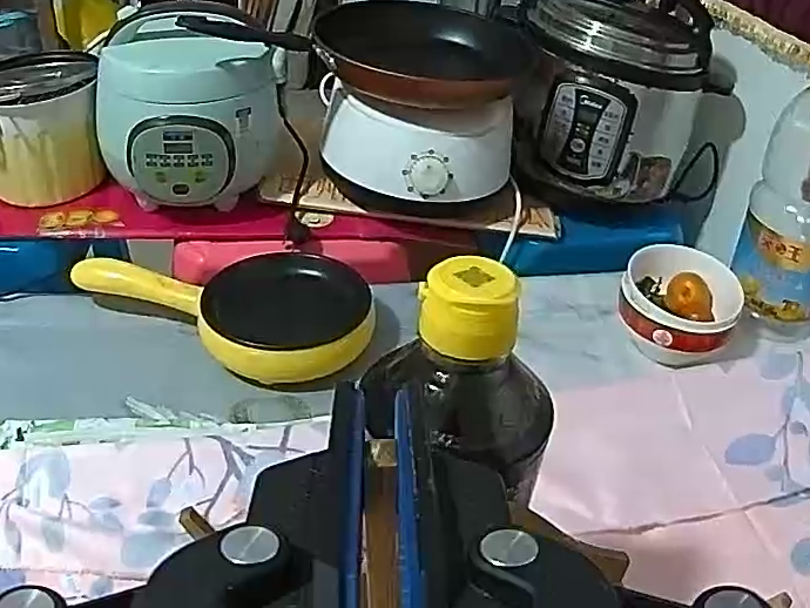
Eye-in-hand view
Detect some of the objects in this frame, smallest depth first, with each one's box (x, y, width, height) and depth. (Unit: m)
1. clear plastic bottle: [363, 256, 191, 248]; 0.244 m
2. white red bowl: [617, 243, 127, 124]; 0.591 m
3. yellow frying pan: [70, 252, 304, 134]; 0.597 m
4. green rice cooker: [95, 2, 188, 209]; 0.716 m

